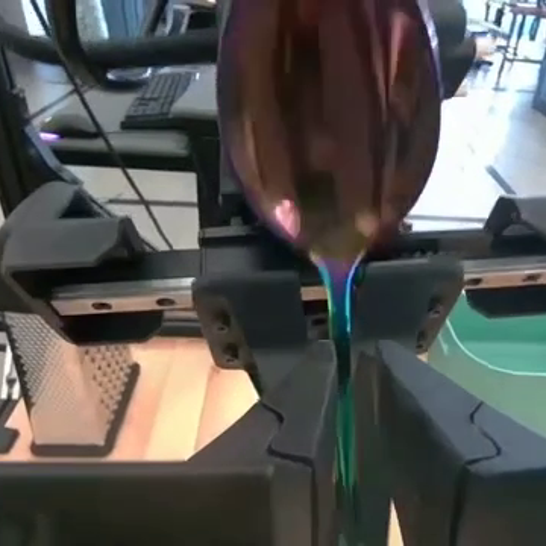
Which side of the metal grater seen at (x=76, y=372) do I nudge, left or right, so it ends up closer to the middle of the image? left
Does moving the metal grater seen at (x=76, y=372) rightward, as the camera sees it, eat into the gap between it and the spoon seen at (x=326, y=129)? yes
Would the metal grater seen at (x=76, y=372) need a longer hook than the spoon seen at (x=326, y=129) to pull it in to the camera? yes
